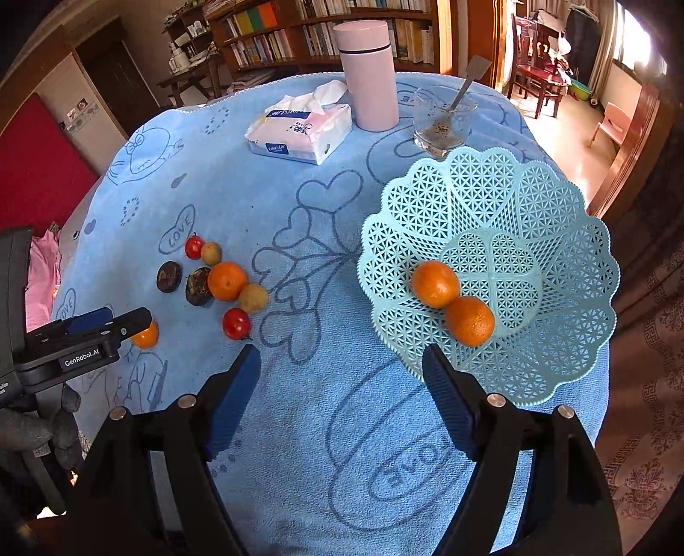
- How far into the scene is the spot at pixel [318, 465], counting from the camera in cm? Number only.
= 16.8
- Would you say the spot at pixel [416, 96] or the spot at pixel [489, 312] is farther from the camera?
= spot at pixel [416, 96]
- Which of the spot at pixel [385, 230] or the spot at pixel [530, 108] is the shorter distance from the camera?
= spot at pixel [385, 230]
